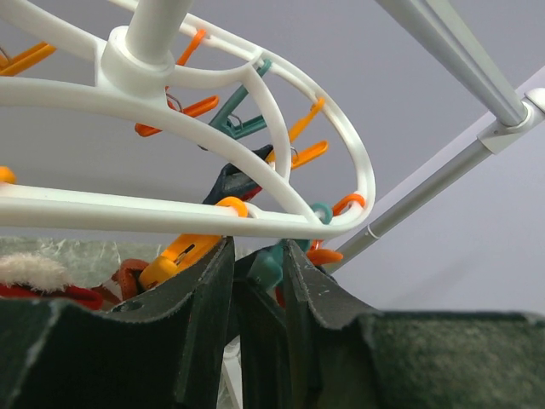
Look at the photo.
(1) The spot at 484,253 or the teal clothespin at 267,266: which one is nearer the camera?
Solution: the teal clothespin at 267,266
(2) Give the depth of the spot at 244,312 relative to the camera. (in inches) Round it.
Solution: about 7 in
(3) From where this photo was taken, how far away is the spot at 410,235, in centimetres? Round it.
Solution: about 83 cm
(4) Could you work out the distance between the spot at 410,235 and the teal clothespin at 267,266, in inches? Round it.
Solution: about 29 in
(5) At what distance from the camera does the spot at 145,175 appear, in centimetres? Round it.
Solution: about 56 cm
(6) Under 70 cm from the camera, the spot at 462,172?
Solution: yes
